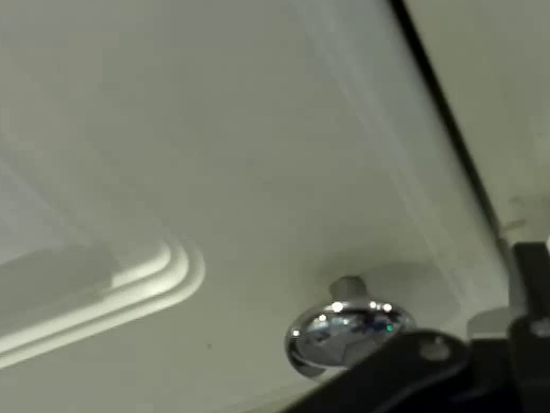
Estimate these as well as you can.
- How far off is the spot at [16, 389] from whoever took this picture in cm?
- Approx. 21.6cm.
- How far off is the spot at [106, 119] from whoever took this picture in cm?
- Approx. 15.6cm.
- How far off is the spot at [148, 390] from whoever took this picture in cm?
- Approx. 21.8cm.
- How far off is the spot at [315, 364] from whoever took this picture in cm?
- Approx. 18.4cm.
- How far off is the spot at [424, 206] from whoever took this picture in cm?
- Approx. 17.3cm.
